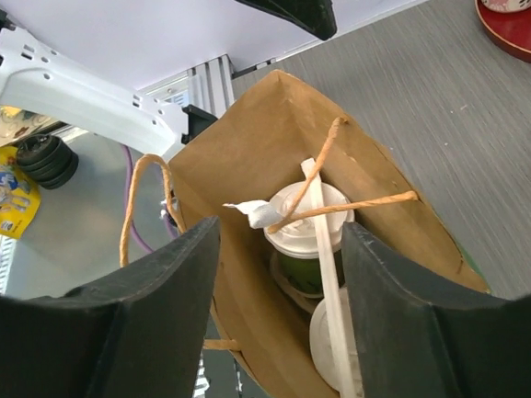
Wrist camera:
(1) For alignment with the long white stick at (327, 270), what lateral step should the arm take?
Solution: The side offset from the fingertips to the long white stick at (327, 270) works out to 35 mm to the right.
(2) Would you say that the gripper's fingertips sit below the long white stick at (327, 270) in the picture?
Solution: No.
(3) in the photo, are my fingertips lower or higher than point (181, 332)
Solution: The fingertips are higher in the photo.
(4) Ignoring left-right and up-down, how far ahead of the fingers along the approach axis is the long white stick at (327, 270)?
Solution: Measured along the approach axis, the fingertips are short of the long white stick at (327, 270) by 51 mm.
